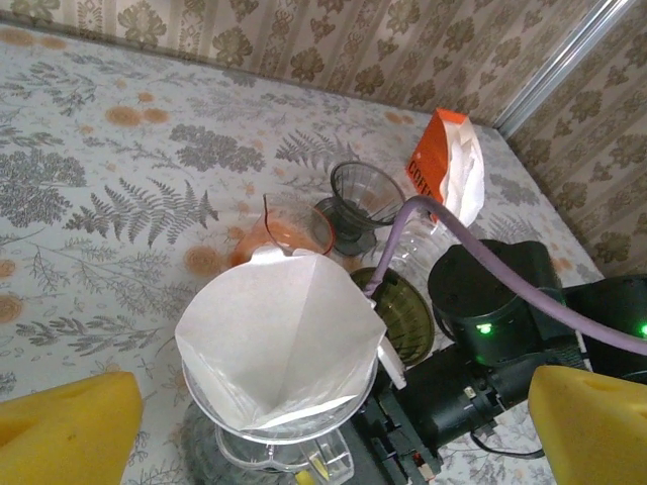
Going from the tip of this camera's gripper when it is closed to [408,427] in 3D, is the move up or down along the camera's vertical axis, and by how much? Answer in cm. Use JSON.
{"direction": "down", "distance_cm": 8.4}

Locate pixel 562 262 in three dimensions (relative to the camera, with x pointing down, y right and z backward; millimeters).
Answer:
(36, 440, -729)

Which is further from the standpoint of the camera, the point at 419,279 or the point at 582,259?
the point at 582,259

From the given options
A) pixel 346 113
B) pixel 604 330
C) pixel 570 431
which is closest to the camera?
pixel 570 431

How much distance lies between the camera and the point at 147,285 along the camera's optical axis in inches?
15.27

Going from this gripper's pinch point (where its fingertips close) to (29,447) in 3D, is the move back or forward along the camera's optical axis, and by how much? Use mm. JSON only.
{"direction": "back", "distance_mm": 32}

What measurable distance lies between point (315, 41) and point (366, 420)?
2.150 ft

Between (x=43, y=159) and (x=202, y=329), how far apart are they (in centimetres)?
35.1

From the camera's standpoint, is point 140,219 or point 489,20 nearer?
point 140,219

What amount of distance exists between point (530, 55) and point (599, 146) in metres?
0.251

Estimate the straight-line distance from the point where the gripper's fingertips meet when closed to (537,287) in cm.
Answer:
15.3

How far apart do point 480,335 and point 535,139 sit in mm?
902

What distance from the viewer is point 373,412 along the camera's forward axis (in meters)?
0.270

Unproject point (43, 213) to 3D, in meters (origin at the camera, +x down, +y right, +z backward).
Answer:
(-0.029, -0.283, -0.389)

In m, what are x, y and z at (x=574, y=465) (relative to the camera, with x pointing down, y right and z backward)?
(0.045, 0.050, -0.078)

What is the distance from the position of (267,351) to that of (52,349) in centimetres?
21.7

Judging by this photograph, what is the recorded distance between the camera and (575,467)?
0.255ft

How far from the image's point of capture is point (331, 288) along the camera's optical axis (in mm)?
237

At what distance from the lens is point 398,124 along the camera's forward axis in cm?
79.1

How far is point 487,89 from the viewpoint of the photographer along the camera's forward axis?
91.8 centimetres

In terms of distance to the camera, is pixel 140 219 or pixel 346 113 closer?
pixel 140 219

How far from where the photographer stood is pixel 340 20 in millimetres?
688

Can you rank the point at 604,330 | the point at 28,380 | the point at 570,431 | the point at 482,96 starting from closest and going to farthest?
the point at 570,431 < the point at 604,330 < the point at 28,380 < the point at 482,96

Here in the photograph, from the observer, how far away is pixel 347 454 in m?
0.259

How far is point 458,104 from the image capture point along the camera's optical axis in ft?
3.058

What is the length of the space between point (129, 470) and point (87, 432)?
281 millimetres

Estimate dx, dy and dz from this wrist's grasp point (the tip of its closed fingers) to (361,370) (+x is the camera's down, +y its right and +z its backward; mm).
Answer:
(36, 17, -124)
